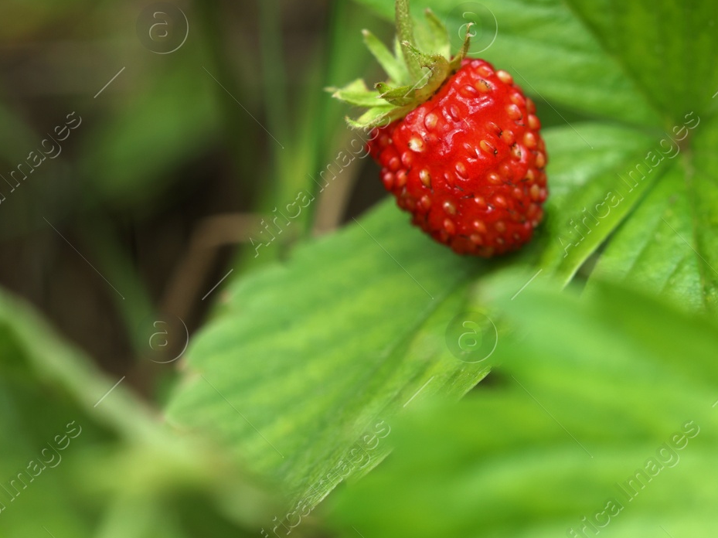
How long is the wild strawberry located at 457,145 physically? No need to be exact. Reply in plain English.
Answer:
I make the wild strawberry located at 457,145 about 2 centimeters.
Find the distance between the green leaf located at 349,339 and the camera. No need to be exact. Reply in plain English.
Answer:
I'd estimate 10 centimeters.
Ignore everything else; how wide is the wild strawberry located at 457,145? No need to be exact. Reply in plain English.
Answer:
It measures about 1 centimeter.
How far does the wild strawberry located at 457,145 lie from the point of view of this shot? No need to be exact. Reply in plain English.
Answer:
Depth: 9 centimeters.
